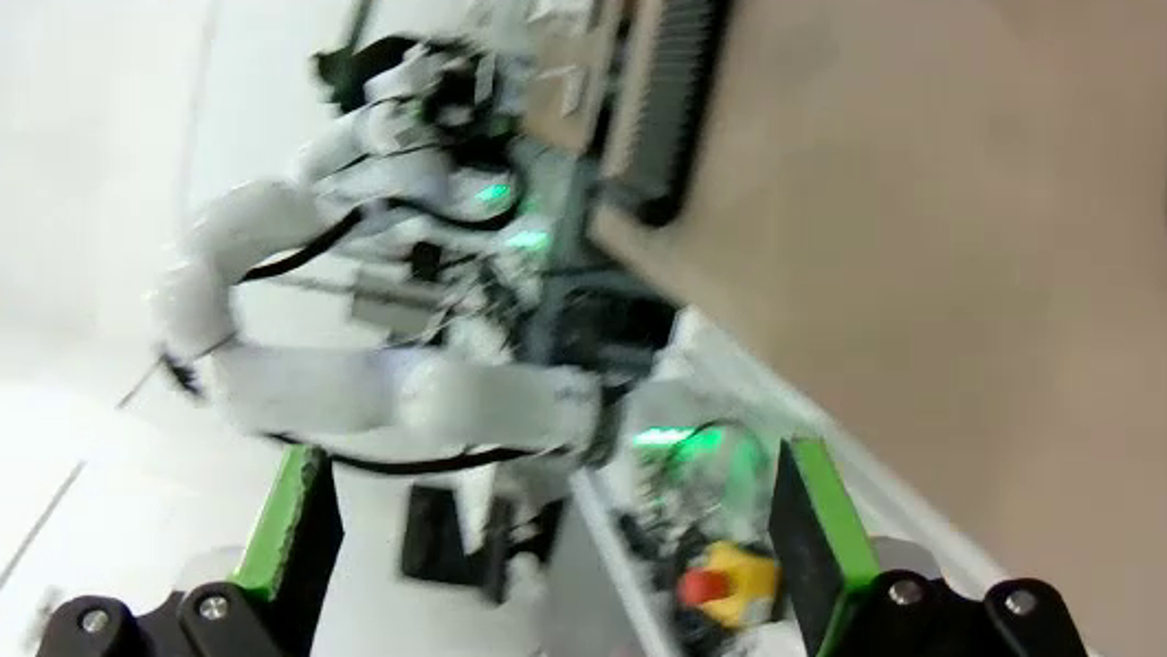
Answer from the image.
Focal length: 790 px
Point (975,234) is 0 mm above the tabletop.
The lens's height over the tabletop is 332 mm.
